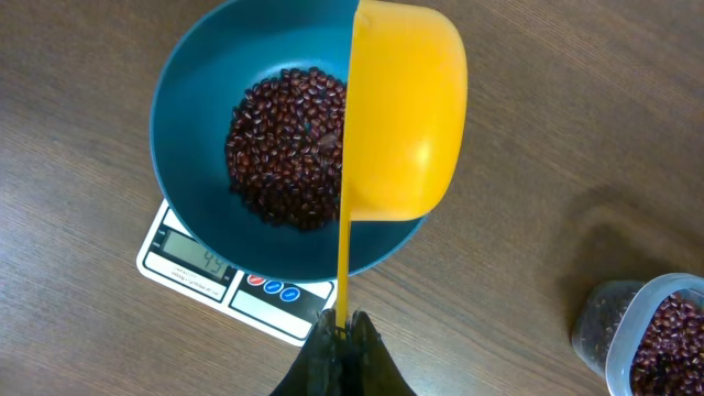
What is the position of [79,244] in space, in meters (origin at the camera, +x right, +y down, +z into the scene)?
(-0.217, 0.038, 0.285)

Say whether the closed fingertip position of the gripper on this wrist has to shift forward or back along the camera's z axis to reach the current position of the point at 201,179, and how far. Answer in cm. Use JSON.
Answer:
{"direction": "forward", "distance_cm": 13.4}

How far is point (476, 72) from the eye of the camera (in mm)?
321

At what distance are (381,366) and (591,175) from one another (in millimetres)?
353

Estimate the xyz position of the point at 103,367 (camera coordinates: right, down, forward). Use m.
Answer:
(-0.199, 0.139, 0.287)

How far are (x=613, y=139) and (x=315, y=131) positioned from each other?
28.5cm

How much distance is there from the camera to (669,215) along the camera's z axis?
0.342 m

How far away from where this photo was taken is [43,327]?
0.926 feet

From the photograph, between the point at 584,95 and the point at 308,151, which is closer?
the point at 308,151

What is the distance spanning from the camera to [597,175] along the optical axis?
0.334m

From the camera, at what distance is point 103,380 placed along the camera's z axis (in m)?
0.287

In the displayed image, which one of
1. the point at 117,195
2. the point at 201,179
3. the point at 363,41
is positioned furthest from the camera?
the point at 117,195

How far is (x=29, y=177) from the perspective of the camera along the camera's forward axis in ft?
0.919

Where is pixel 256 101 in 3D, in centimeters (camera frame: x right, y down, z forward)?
(-6.6, -6.9, 25.6)

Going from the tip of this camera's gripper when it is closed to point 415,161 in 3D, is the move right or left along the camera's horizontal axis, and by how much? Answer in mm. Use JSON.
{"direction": "right", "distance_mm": 17}

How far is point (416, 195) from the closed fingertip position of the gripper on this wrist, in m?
0.040

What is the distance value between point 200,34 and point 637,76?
1.266 ft

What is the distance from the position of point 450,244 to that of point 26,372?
36.1 cm

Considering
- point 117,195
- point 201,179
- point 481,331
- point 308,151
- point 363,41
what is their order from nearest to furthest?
point 363,41
point 201,179
point 308,151
point 117,195
point 481,331

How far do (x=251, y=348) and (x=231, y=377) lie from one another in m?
0.030

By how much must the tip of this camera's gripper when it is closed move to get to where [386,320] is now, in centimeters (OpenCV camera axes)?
(3.3, 7.3, 21.7)

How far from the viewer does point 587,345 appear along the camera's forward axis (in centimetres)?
30.2

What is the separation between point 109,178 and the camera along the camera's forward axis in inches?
11.28

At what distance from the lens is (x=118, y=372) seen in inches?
11.36

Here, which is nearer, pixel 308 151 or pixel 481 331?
pixel 308 151

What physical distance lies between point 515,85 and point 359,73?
0.287 m

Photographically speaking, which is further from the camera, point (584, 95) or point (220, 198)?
point (584, 95)
